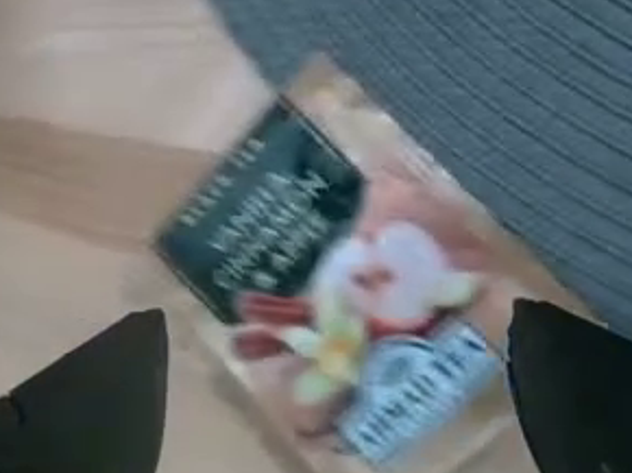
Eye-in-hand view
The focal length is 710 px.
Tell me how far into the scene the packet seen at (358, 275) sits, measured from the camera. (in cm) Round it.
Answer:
Maybe 15 cm.
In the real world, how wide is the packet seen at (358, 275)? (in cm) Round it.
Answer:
Looks like 8 cm.
